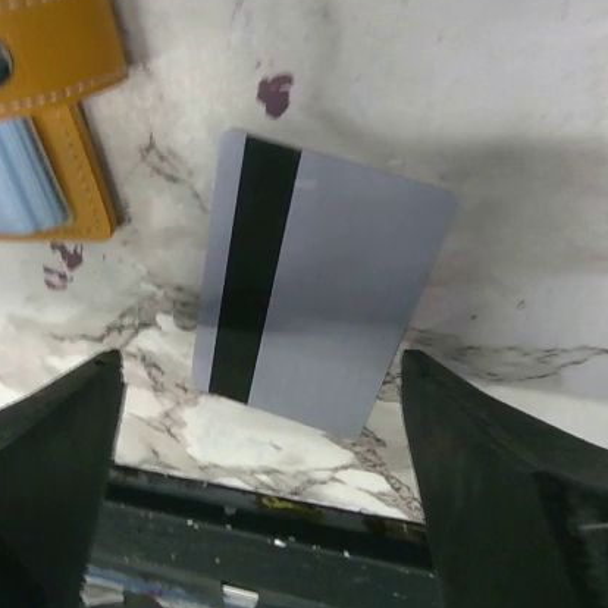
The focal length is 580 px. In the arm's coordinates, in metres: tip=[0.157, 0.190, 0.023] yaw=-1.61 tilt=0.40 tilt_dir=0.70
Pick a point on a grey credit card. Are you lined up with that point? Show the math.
Grey credit card: pixel (323, 287)
Where the gripper would land: (275, 334)
Error right in the image ≈ 0.013 m
Error up in the image ≈ 0.019 m
Image right, in the arm's axes = (cos(yaw), sin(yaw)) = (cos(-1.61), sin(-1.61)) = (-0.039, -0.999)
Image up, in the arm's axes = (-sin(yaw), cos(yaw)) = (0.999, -0.039)
Move = error right × image right + error up × image up = 0.013 × (-0.039, -0.999) + 0.019 × (0.999, -0.039) = (0.018, -0.014) m
New position = tip + move = (0.157, 0.190) + (0.018, -0.014) = (0.175, 0.176) m
Length of the move = √(0.018² + (-0.014)²) = 0.023 m
Lined up (within 0.02 m)? 0.023 ≥ 0.02, so no
